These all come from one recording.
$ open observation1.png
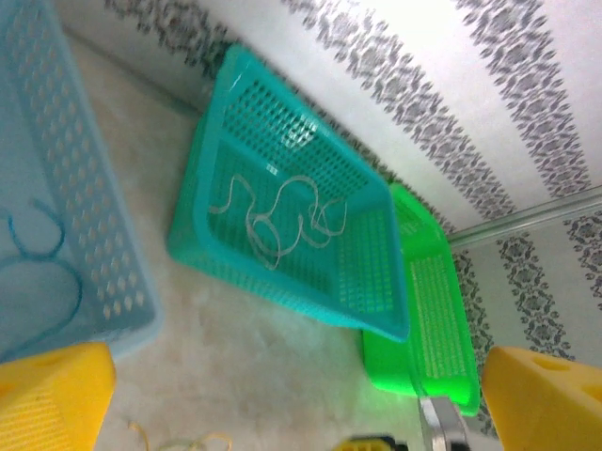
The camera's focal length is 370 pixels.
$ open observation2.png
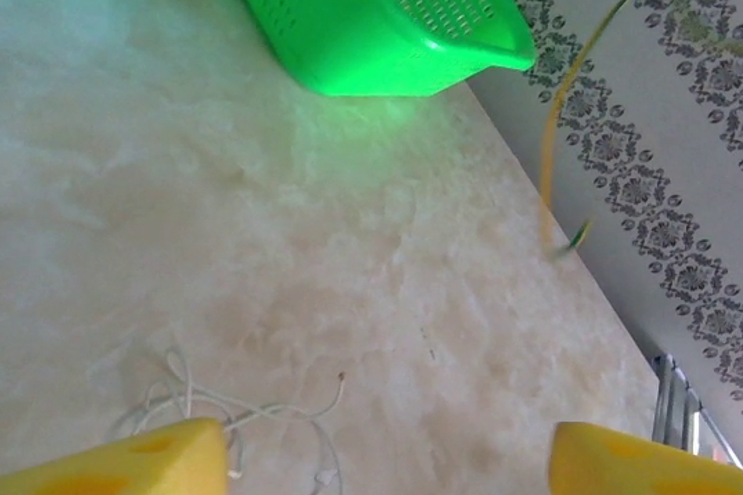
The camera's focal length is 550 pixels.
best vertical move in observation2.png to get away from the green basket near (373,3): down
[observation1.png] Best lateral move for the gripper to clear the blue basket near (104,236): right.
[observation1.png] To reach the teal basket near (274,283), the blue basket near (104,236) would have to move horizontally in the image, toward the right.
